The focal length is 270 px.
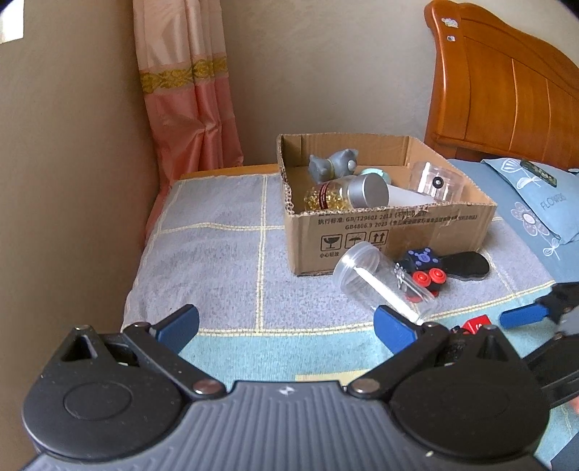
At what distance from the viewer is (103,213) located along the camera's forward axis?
0.475 meters

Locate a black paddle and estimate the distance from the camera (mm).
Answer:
(467,266), 268 mm

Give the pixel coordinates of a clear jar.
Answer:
(436, 181)

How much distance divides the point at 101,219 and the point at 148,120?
13.01 inches

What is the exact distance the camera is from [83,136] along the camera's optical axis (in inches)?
15.04

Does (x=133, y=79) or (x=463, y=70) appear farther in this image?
(x=463, y=70)

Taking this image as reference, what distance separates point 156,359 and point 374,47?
1.042m

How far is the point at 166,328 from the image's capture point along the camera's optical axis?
0.098m

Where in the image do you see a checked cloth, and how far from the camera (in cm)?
[217, 254], 30.4 cm

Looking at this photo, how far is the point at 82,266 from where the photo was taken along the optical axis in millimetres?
405

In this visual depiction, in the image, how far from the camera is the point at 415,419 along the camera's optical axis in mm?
44

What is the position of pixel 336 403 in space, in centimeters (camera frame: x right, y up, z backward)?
(1.1, -3.7, -5.3)

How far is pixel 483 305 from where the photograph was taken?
9.31 inches

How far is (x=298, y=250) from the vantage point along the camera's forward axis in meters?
0.255

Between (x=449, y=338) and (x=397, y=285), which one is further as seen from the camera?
(x=397, y=285)

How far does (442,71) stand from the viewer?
64.0 centimetres

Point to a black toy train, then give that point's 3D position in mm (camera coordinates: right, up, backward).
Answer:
(423, 268), at (139, -26, -247)

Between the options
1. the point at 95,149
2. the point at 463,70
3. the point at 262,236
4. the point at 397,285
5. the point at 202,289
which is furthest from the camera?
the point at 463,70

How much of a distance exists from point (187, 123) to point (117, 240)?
1.113 feet

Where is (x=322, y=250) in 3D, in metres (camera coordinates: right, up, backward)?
(0.035, -0.007, -0.259)

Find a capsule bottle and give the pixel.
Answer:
(347, 192)

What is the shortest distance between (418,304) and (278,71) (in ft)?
2.910
